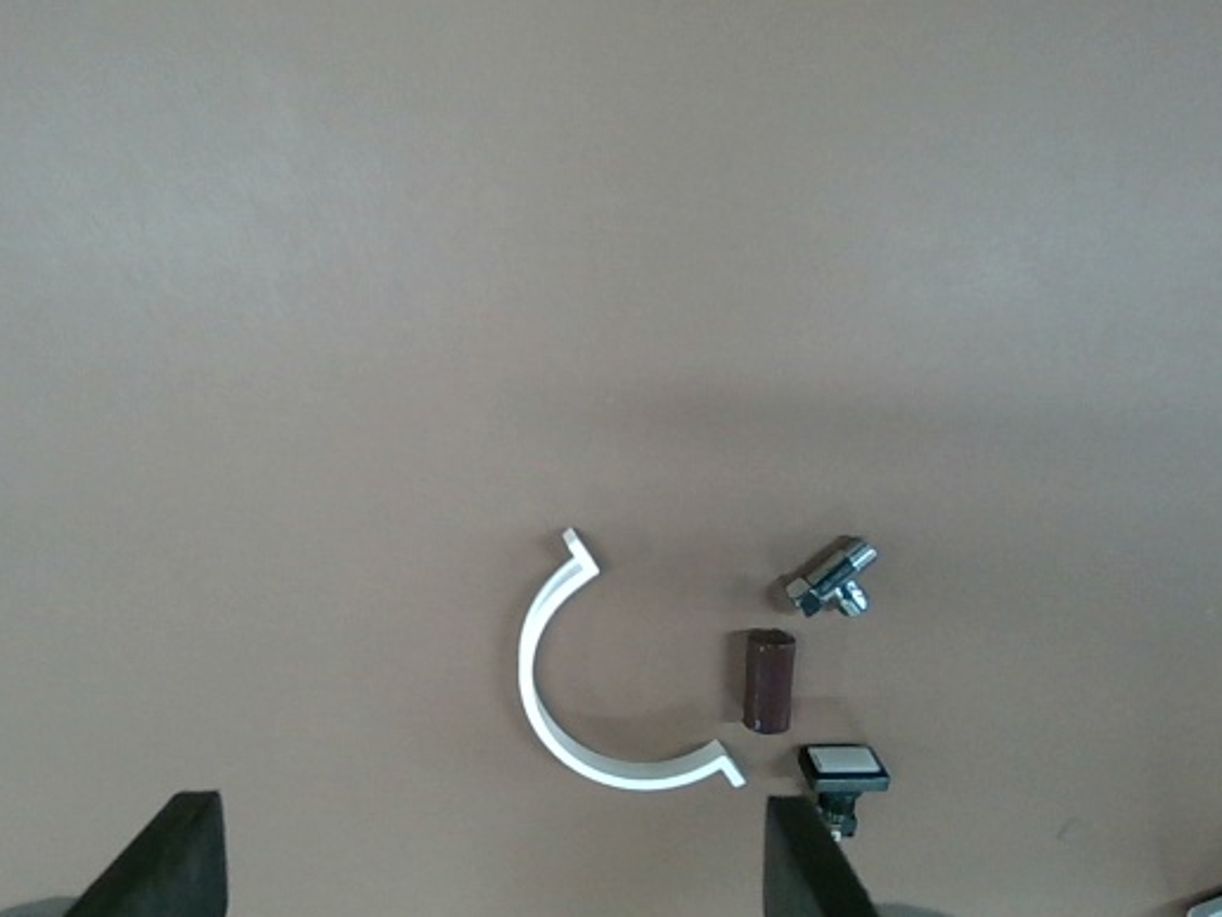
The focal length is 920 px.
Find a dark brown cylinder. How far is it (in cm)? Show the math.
Position in the image: (768, 645)
Edge pixels: (766, 733), (771, 629)
Size in the image = √((771 − 766)² + (733 − 629)²) = 104 px
True size ≈ 6.6 cm
Distance = focal length × true size ÷ size in the image = 920 × 6.6 ÷ 104 = 58.4 cm
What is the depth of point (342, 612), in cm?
57.5
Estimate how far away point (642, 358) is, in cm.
55.1
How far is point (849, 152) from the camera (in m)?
0.53
